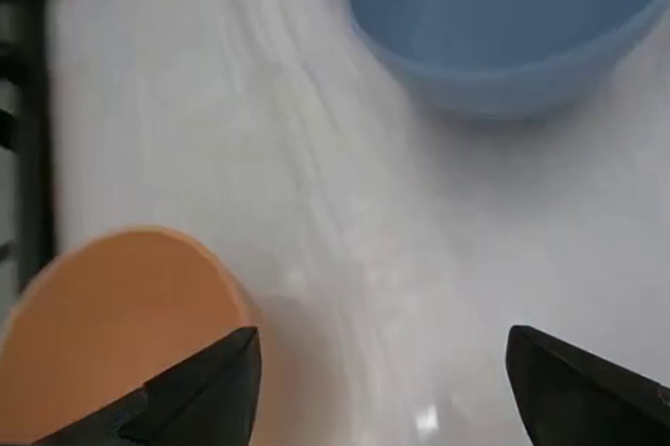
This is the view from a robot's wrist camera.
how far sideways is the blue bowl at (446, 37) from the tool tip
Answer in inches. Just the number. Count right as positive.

2.0

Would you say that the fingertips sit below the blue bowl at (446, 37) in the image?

yes

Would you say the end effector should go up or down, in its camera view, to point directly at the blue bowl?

up

